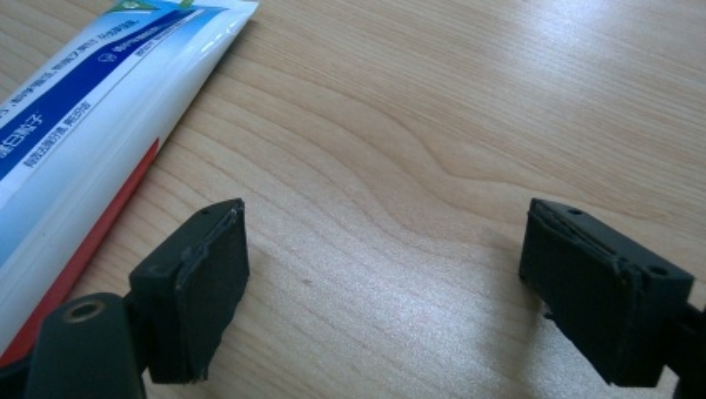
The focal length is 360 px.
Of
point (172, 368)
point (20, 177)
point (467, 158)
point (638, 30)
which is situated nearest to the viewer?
point (172, 368)

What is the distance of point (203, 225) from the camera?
0.251 ft

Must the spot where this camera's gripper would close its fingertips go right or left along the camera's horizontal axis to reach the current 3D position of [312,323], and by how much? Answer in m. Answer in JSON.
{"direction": "left", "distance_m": 0.020}

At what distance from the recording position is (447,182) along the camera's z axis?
4.66 inches

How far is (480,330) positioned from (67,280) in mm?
110

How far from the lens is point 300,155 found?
124mm

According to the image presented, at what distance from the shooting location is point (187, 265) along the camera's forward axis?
0.209ft

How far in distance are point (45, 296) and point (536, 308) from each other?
127 millimetres

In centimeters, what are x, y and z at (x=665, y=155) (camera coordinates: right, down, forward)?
(10.7, -1.5, 12.3)

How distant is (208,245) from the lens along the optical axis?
71mm

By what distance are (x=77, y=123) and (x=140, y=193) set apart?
0.091 ft

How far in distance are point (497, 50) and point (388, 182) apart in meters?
0.079

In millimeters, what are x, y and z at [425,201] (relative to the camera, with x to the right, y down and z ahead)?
(23, 1, 115)

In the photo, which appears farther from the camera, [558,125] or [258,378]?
[558,125]

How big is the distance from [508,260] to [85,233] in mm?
118

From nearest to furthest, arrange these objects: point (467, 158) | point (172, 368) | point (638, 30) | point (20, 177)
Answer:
point (172, 368) → point (20, 177) → point (467, 158) → point (638, 30)

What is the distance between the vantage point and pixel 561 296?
7.4 centimetres

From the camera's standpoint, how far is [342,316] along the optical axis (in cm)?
9.8

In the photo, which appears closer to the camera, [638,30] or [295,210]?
[295,210]

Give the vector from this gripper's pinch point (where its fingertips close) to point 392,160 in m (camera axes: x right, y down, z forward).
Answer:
(0.005, -0.020, 0.010)

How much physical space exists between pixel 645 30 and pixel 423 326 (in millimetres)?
161

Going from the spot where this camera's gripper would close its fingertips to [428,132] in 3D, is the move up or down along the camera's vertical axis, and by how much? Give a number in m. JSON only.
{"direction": "up", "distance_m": 0.030}

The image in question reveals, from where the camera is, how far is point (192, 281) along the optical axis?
6.4 cm

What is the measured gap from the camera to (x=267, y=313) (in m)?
0.099

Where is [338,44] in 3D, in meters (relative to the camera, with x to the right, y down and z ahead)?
(-0.006, -0.065, 0.151)

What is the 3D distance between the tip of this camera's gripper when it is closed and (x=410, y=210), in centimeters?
1.0

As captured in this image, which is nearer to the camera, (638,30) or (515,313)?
(515,313)
